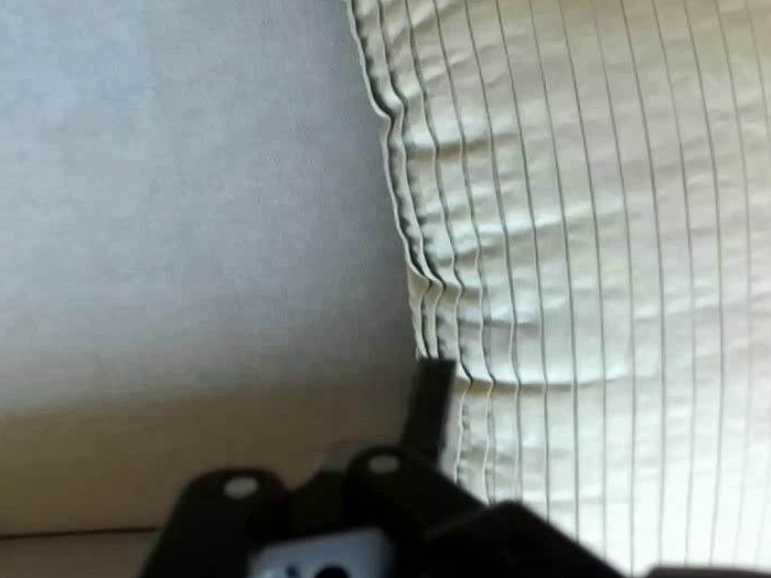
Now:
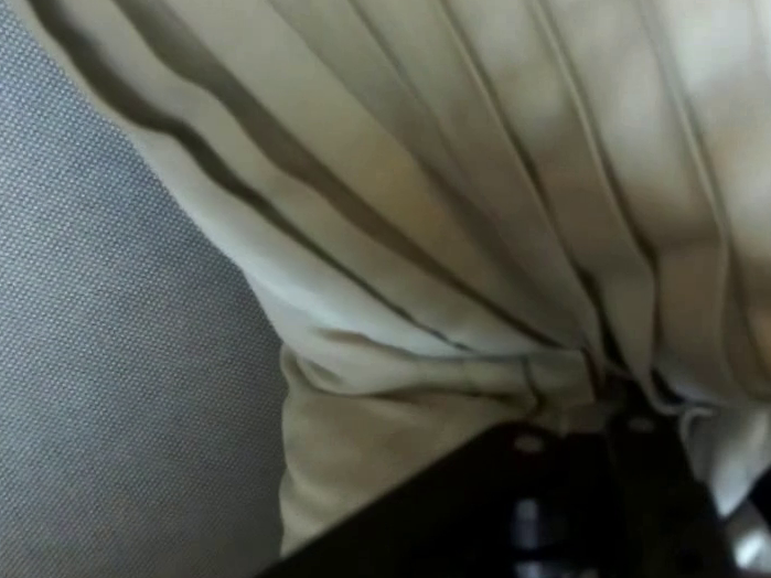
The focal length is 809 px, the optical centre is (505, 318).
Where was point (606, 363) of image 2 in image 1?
moved
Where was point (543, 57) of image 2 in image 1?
[559, 245]
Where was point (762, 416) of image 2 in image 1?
moved
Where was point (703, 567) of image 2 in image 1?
on the gripper
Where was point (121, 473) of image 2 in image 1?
[365, 337]
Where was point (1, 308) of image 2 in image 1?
[331, 254]
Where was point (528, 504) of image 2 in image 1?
on the gripper
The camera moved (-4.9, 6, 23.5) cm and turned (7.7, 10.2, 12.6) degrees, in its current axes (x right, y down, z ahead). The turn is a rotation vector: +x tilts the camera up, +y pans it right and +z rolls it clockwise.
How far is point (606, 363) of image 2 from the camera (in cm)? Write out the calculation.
Match in image 1: it moved, so can't triangulate
Depth ≈ 14.5 cm
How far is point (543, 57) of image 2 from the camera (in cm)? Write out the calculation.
Match in image 1: (559, 245)
Lens distortion: small
Corrected for the turn = (559, 245) rotated by (-7.7, -10.2, -12.6) degrees = (410, 359)
Shift in y = 359 - 57 = 302 px
Pixels from centre = 359 - 318 = 41 px
Depth = (focal length · move down - pixels from centre · move ahead) / shift = (809 · 6 - 41 · 23.5) / 302 = (4854 - 963.5) / 302 = 3890.5 / 302 = 12.9 cm
